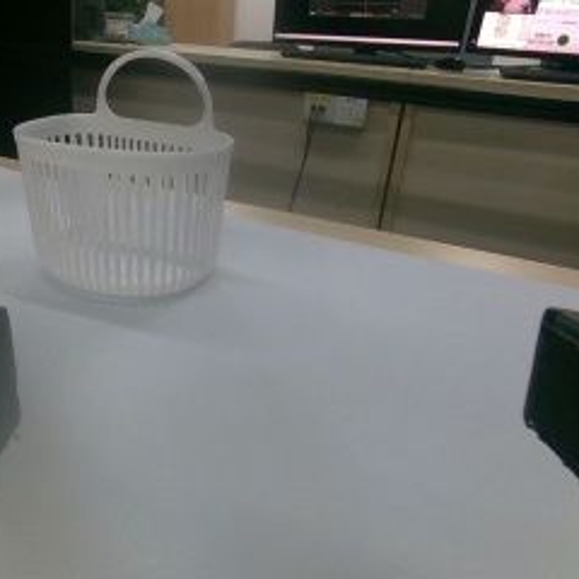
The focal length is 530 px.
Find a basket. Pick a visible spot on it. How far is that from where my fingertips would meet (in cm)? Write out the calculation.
Where the fingertips would meet: pixel (265, 319), depth ≈ 11.2 cm
Basket: pixel (124, 174), depth ≈ 29.2 cm
Forward = object depth − fingertip depth = 29.2 − 11.2 = 18.0 cm
Right of the fingertips ≈ -6.4 cm
Down from the fingertips ≈ -7.0 cm
Straight-line distance = √(forward² + right² + down²) = √(18.0² + (-6.4)² + (-7.0)²) = 20.3 cm
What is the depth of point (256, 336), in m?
0.301
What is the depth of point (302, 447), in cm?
22.6
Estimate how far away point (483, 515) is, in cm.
19.8
